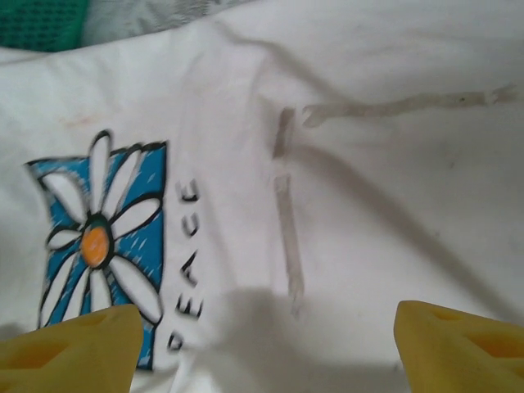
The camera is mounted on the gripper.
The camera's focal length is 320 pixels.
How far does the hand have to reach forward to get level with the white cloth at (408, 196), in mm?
approx. 94 mm
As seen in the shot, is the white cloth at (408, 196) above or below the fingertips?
above
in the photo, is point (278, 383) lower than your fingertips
yes
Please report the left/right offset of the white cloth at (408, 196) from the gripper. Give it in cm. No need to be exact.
8 cm to the right
